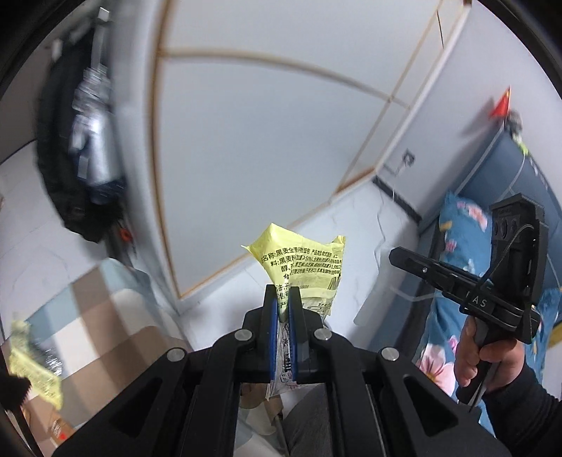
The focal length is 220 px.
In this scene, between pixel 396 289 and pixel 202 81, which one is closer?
pixel 202 81

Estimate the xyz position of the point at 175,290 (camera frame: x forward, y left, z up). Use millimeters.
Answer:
(468, 254, -122)

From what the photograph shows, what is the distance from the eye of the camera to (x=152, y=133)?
0.591 ft

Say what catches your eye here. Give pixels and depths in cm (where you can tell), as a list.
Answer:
- checked cloth [101,316]: 19.4 cm
- floral blue bed [467,238]

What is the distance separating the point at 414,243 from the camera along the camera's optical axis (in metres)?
1.233

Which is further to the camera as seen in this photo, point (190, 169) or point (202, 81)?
point (190, 169)

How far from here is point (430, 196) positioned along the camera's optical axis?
125.4 cm

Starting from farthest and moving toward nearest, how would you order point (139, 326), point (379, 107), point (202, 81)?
point (379, 107) → point (139, 326) → point (202, 81)

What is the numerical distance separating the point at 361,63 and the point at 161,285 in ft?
2.449

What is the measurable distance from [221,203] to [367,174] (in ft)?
4.038

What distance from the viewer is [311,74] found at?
27.9 centimetres

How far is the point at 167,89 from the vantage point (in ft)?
0.503

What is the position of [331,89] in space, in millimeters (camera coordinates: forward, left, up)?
(347, -102, 298)

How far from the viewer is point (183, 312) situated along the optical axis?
0.588 meters

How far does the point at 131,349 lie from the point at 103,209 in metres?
0.292

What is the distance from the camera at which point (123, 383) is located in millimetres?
160

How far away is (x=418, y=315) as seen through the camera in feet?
1.830

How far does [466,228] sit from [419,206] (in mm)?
798
